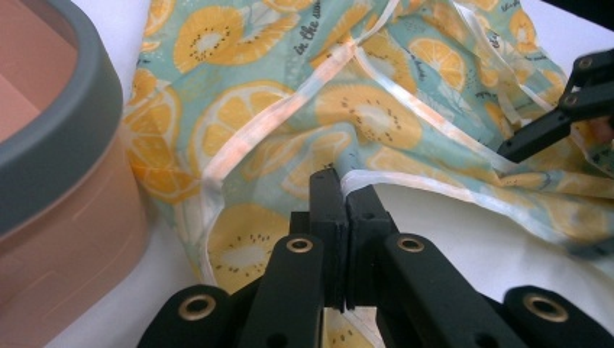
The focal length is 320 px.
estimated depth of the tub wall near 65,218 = 77 mm.
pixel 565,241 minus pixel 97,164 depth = 96 mm.
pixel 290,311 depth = 53 mm.
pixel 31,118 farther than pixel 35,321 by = 64 mm.
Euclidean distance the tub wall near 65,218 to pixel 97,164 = 17 mm.
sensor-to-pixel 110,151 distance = 84 mm.
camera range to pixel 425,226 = 168 mm.
